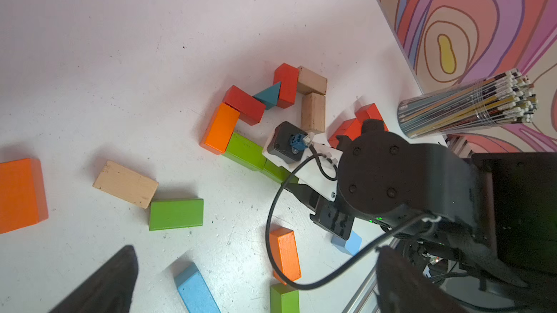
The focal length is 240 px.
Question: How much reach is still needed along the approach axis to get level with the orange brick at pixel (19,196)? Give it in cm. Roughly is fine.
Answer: 11 centimeters

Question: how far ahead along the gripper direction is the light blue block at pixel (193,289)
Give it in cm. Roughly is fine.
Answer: 10 centimeters

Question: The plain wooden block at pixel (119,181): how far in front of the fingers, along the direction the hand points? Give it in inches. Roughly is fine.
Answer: 6 inches

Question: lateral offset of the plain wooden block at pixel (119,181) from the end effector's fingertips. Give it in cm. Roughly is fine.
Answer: 14 centimeters to the left

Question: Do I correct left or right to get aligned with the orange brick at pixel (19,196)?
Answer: left

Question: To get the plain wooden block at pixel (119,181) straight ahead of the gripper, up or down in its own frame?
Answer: down

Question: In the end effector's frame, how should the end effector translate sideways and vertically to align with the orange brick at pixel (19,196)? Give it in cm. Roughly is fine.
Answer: 22 centimeters to the left; 7 centimeters down

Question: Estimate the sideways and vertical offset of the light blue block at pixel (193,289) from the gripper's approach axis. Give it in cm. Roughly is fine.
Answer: 7 centimeters to the left; 19 centimeters down

